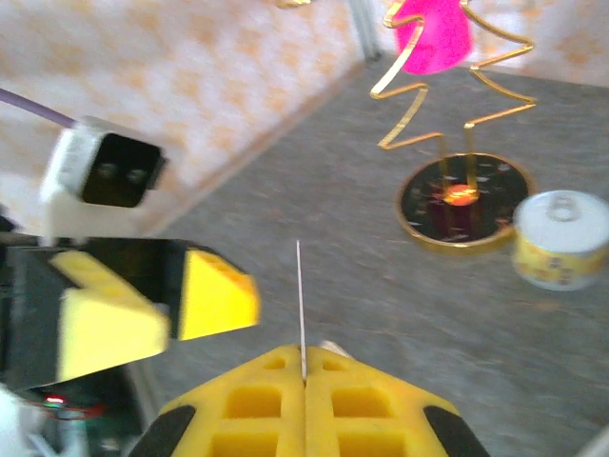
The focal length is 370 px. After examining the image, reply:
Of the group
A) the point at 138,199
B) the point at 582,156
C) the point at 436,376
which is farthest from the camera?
the point at 582,156

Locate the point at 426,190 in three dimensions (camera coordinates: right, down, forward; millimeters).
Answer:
(151, -44, 475)

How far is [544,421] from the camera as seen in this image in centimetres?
29.4

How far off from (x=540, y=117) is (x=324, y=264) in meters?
0.365

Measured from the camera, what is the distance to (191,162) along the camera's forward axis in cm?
74.9

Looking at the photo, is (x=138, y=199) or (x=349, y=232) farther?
(x=349, y=232)

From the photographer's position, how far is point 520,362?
327 mm

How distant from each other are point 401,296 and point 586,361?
0.558 ft

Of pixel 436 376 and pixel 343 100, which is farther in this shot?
pixel 343 100

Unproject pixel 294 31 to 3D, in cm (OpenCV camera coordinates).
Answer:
(-2.8, -39.1, 74.9)

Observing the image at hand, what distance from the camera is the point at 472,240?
1.324 ft

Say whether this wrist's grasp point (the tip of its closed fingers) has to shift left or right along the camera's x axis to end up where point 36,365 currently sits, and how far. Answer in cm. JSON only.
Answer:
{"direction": "left", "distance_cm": 10.7}

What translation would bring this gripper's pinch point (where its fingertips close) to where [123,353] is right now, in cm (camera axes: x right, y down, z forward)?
(-7.3, 1.5, 5.1)

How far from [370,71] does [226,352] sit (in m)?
0.624

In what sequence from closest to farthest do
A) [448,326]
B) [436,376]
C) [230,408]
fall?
[230,408] → [436,376] → [448,326]

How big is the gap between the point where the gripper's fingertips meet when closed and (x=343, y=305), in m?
0.346

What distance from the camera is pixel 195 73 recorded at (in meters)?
0.677

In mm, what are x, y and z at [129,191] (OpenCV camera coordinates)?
(-103, -19, 214)

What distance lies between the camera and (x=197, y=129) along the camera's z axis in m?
0.725

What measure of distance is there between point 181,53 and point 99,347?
2.074ft

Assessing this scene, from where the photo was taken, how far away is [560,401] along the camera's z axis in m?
0.299

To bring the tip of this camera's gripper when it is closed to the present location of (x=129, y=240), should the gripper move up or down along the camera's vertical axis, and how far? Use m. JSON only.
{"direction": "up", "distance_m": 0.026}

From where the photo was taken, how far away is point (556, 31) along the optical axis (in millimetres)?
536

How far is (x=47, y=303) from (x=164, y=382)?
14.00 inches

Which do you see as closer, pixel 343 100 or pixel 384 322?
pixel 384 322

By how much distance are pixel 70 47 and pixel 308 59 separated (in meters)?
0.440

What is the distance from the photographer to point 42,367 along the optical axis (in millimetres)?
142
